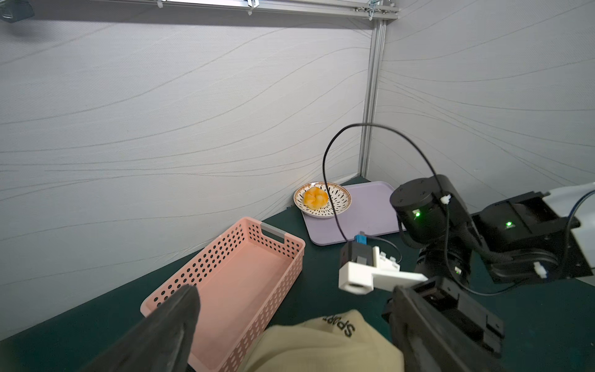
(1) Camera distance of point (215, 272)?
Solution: Depth: 53.0 centimeters.
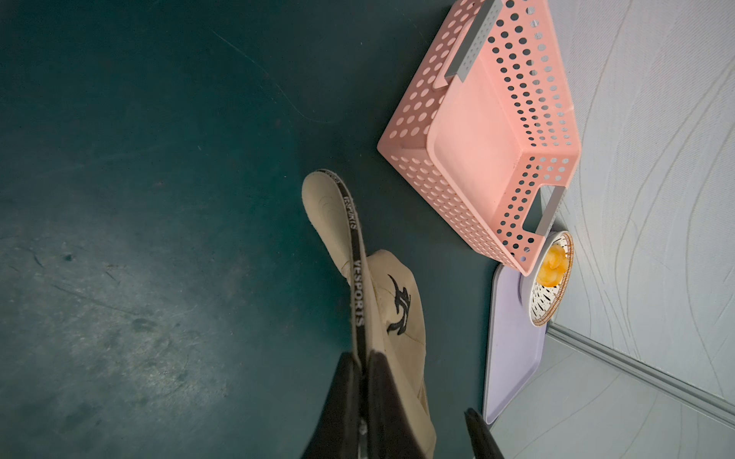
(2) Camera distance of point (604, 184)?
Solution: Depth: 46.6 centimeters.
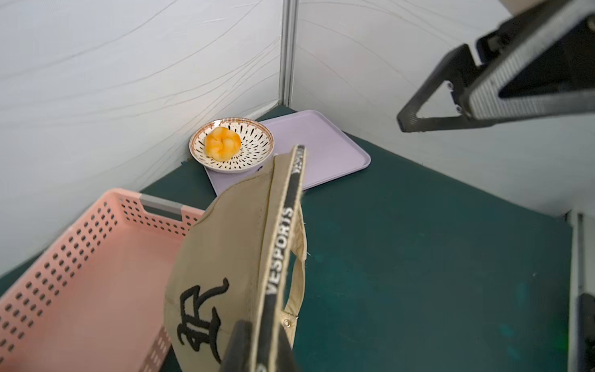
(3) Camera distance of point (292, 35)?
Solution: Depth: 77.2 centimeters.
